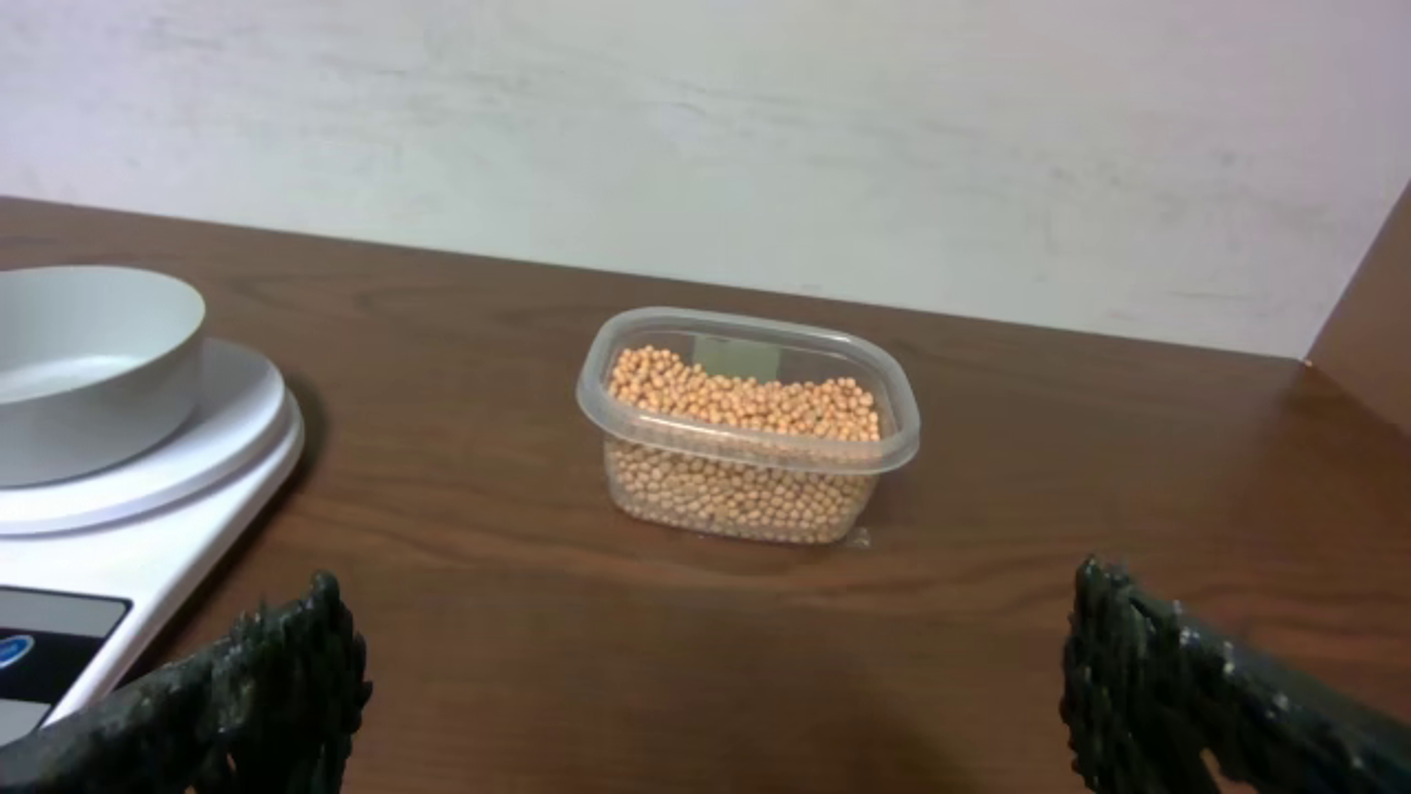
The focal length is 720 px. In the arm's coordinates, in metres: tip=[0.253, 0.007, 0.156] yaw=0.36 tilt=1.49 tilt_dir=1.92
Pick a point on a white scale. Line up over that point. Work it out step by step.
White scale: at (115, 537)
Going straight down, the gripper lands: below the image
Error right in the image ≈ -0.217 m
Error up in the image ≈ 0.148 m
Image right, in the arm's axes = (cos(yaw), sin(yaw)) = (cos(0.36), sin(0.36)) = (0.936, 0.352)
Image up, in the arm's axes = (-sin(yaw), cos(yaw)) = (-0.352, 0.936)
Move = error right · image right + error up · image up = -0.217 · (0.936, 0.352) + 0.148 · (-0.352, 0.936) = (-0.255, 0.062) m
Target = tip + move = (0.253, 0.007) + (-0.255, 0.062) = (-0.002, 0.069) m
Distance to move = √((-0.255)² + 0.062²) = 0.262 m
Lined up before the move (within 0.02 m)? 0.262 ≥ 0.02, so no
